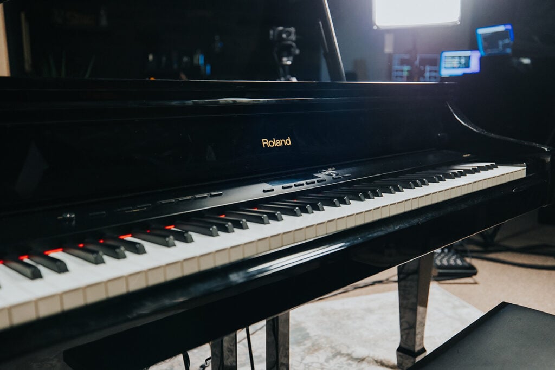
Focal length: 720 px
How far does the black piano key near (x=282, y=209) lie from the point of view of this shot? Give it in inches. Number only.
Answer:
48.1
